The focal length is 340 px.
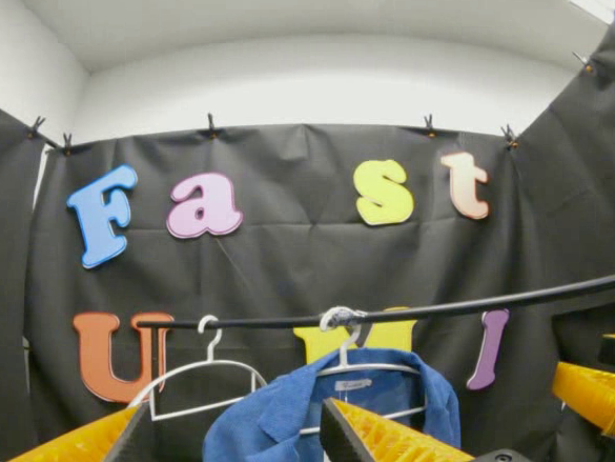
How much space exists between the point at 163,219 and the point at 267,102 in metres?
1.564

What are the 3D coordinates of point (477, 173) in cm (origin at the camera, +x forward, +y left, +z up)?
(109.1, -62.1, 24.3)

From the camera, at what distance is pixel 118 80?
2.248 metres

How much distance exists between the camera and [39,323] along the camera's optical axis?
713 mm

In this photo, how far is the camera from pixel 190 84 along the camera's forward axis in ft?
7.239

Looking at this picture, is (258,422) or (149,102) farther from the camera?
(149,102)

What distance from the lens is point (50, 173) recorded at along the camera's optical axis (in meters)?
0.969

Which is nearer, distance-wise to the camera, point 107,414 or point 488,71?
point 107,414

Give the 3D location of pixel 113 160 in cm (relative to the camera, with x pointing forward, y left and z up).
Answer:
(102.4, 67.2, 30.1)

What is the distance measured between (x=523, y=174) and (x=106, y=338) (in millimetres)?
1478

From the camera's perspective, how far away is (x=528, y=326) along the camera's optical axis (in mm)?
816

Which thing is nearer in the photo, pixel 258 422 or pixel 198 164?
pixel 258 422

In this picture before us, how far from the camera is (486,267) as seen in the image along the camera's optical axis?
3.110 feet

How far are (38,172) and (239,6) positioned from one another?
2160mm

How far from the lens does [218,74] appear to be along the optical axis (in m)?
2.253

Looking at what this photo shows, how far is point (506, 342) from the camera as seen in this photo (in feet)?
2.746

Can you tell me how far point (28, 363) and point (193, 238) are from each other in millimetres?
687
